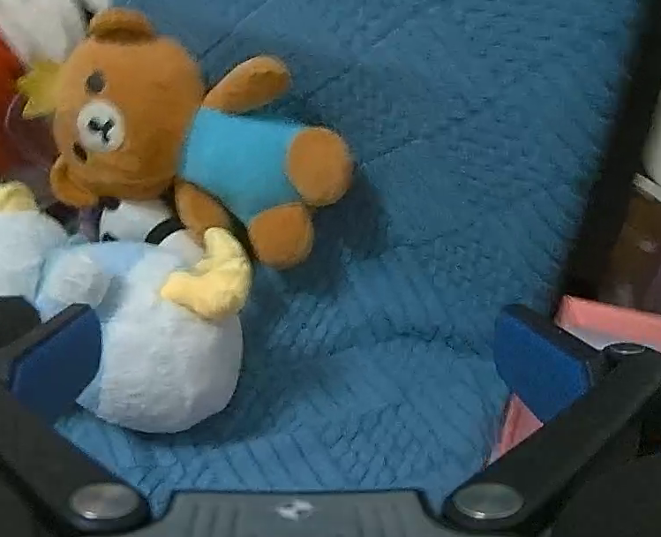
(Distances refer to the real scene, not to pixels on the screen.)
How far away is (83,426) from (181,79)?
8.64 inches

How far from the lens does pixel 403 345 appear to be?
0.436m

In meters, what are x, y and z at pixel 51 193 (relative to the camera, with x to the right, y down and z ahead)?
(-0.213, -0.052, 0.465)

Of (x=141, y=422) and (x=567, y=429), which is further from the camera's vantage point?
(x=141, y=422)

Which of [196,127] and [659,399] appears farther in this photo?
[196,127]

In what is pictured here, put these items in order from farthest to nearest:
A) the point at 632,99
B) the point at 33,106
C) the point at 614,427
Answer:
the point at 33,106 → the point at 632,99 → the point at 614,427

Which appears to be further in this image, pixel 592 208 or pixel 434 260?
pixel 434 260

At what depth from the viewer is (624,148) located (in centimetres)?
28.1

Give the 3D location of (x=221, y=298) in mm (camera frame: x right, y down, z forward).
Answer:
(-54, 16, 324)

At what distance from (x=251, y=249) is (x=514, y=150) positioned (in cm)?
18.3

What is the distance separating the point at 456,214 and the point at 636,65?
16.9 cm

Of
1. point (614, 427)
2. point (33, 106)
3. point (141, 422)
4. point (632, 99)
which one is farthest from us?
point (33, 106)

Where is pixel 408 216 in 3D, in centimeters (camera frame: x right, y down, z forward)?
(5.0, -3.3, 42.1)

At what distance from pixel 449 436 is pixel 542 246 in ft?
0.421

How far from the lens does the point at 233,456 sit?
1.177 feet

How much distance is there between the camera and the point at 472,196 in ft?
1.304

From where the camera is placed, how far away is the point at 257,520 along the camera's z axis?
0.192 feet

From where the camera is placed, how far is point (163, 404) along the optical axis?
324mm

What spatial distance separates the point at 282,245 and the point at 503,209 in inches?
5.47

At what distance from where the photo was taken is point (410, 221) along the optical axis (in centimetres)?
42.1

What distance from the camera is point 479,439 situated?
0.383m

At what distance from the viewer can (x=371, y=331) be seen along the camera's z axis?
438 mm

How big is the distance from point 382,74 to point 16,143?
0.284 m
